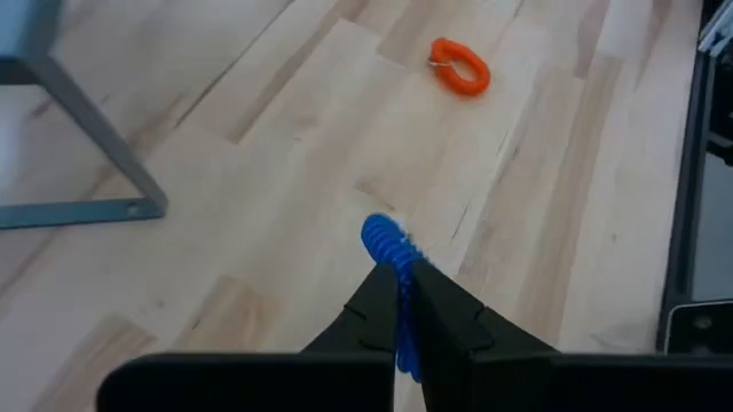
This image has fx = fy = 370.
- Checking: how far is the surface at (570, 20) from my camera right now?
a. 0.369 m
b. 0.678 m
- a.
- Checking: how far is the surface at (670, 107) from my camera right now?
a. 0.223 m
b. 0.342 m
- b.
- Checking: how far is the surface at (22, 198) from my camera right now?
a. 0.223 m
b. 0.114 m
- a.
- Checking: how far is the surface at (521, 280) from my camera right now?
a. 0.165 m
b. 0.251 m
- b.
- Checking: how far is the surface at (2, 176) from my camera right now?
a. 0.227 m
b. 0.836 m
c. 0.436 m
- a.
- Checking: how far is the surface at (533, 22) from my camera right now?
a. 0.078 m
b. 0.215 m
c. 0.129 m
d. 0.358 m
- d.
